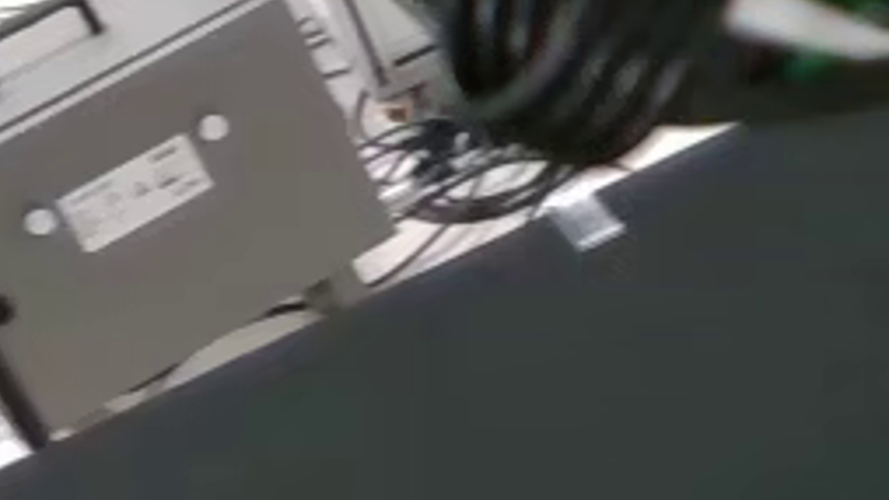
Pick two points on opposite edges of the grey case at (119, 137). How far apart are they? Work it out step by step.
Physical size: about 35.4 cm
Endpoints: (51, 17), (229, 330)
Size in pixels = sqrt((229 - 51)^2 + (330 - 17)^2) = 360 px
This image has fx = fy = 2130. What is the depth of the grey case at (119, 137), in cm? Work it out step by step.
Depth = focal length * physical size / size in pixels = 2130 * 35.4 / 360 = 209.4 cm
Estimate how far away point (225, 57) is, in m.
2.056
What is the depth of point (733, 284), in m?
0.753
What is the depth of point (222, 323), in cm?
216.9
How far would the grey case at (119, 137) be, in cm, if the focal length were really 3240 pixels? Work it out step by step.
Depth = focal length * physical size / size in pixels = 3240 * 35.4 / 360 = 318.6 cm
